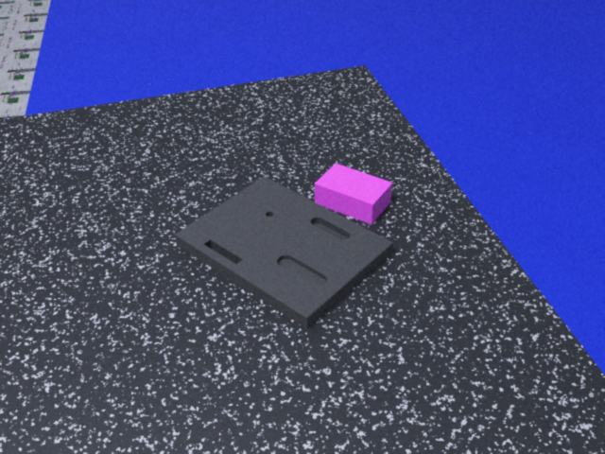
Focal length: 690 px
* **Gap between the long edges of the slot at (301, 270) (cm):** 1
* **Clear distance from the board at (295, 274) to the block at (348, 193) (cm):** 1
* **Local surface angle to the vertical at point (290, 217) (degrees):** 90
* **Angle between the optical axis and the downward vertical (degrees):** 50
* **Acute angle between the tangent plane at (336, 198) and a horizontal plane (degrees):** 90
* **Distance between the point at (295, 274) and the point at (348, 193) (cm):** 8
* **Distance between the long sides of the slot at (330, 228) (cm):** 1
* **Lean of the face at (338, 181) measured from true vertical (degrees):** 90
